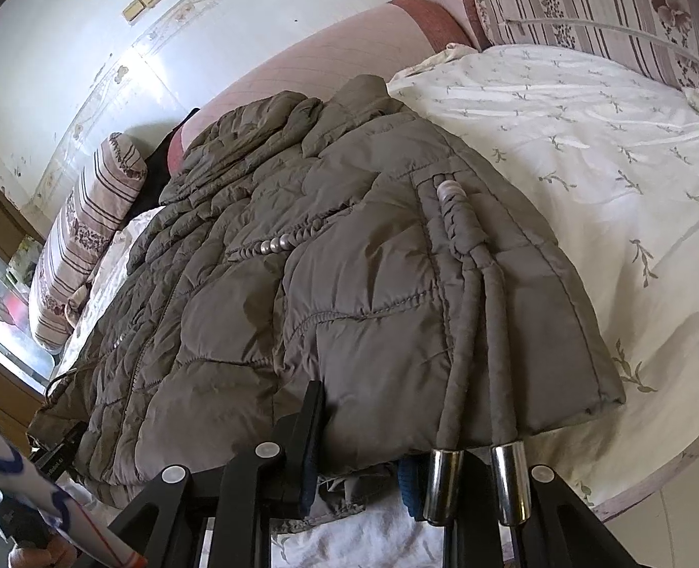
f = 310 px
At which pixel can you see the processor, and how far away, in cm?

I can't find the processor in this picture.

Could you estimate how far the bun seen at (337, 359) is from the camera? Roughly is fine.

I can't tell, because I don't see any bun.

Locate the jacket and estimate the distance from the camera (cm).

(334, 275), 14 cm

The spot at (361, 207) closer than 7 cm to the lens? Reply YES or NO.

NO

